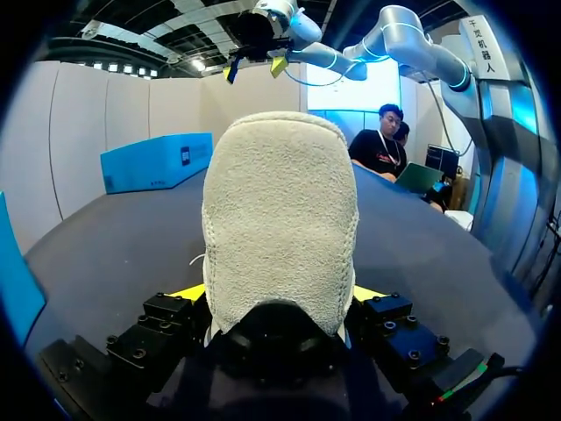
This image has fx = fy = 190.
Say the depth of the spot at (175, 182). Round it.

44 cm

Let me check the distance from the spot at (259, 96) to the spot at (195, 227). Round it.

240 cm

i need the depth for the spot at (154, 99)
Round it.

172 cm

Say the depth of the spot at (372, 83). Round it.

130 cm

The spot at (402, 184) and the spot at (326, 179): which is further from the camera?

the spot at (402, 184)

